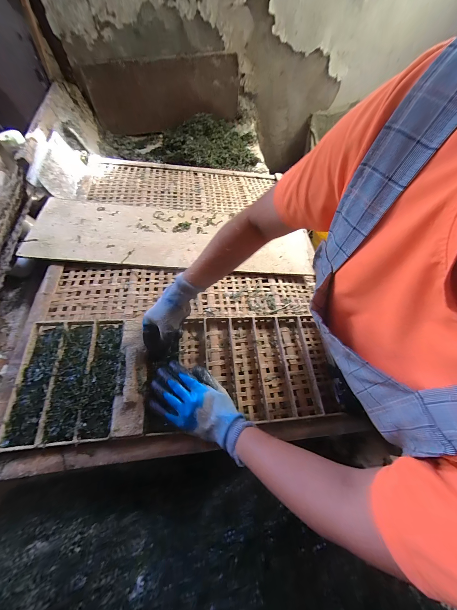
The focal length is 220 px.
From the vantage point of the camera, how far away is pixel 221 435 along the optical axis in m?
0.38

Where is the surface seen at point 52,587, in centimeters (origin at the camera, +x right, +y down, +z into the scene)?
(-27.5, 43.8, 34.4)

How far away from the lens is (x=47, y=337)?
1.487 feet

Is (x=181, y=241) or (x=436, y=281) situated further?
(x=181, y=241)

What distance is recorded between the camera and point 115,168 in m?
0.81

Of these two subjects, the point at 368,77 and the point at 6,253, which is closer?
the point at 6,253

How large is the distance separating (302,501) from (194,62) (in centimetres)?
157.1

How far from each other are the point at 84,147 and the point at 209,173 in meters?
0.59

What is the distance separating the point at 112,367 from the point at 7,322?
37.4cm

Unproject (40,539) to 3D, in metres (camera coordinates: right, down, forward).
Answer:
(-0.324, 0.402, 0.378)

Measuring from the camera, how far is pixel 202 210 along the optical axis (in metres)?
0.74

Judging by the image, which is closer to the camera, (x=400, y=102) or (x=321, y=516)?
(x=400, y=102)

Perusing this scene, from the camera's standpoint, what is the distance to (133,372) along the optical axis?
41.5cm

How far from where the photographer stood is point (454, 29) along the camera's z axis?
1.04 metres

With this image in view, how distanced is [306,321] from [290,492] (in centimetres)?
39.5

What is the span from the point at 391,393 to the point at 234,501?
363mm

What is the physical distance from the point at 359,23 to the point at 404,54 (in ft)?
0.97

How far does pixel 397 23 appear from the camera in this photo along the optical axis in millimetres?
1037

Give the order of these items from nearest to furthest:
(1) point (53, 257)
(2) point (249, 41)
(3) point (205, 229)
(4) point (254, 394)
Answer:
(4) point (254, 394) → (1) point (53, 257) → (3) point (205, 229) → (2) point (249, 41)

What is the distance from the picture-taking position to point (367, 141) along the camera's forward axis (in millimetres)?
185

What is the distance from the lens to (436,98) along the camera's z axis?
0.15m

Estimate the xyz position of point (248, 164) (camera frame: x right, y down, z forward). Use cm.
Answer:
(9.5, -69.1, 105.9)

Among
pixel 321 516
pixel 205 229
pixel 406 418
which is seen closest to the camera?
pixel 406 418
